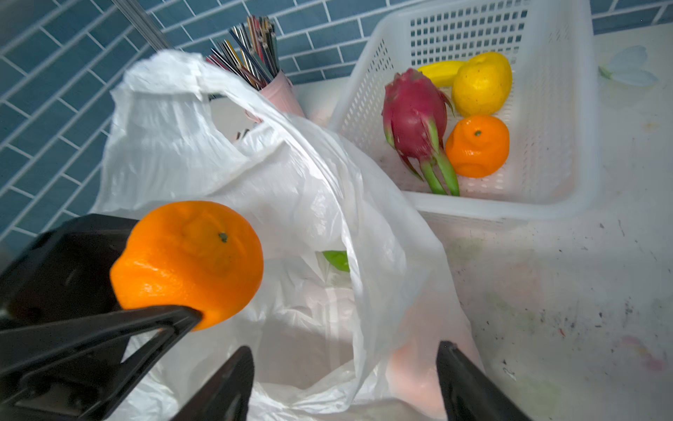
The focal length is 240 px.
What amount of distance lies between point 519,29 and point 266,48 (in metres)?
0.391

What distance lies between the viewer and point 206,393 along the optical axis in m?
0.069

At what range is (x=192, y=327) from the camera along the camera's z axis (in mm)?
118

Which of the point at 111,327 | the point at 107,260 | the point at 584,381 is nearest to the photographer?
the point at 111,327

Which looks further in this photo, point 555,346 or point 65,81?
point 65,81

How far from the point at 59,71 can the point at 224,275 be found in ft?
2.409

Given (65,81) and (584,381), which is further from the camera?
(65,81)

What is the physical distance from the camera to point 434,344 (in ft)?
0.633

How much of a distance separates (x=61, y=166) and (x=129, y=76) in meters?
0.591

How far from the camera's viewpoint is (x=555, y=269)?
0.820ft

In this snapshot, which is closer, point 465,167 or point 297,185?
point 297,185

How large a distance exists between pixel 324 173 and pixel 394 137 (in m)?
0.223

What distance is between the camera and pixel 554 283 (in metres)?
0.244

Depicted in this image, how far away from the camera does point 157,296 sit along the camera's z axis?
0.351 feet

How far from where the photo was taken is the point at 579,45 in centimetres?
24.4

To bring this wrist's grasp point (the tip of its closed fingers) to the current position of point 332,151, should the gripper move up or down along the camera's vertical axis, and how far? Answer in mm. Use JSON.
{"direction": "up", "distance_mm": 89}

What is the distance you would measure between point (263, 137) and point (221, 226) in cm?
7.0

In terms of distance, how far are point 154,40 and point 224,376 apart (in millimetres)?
882

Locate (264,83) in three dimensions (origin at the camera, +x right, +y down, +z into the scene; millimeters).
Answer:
(-141, -231, 427)

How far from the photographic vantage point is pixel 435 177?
30.7 centimetres

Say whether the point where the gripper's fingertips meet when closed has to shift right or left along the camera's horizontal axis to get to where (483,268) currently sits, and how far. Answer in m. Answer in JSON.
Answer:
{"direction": "right", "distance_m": 0.164}

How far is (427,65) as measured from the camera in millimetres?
429

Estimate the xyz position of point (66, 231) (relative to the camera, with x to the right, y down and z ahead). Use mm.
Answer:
(-160, 6, 137)

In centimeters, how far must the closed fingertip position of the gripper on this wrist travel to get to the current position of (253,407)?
20.8

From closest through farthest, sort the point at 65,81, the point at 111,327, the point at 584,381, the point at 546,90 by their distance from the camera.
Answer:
the point at 111,327 → the point at 584,381 → the point at 546,90 → the point at 65,81

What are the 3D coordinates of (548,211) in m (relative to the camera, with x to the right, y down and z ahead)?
(0.157, -0.007, 0.180)

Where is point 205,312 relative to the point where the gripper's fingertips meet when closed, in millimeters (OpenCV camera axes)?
(-66, -8, 23)
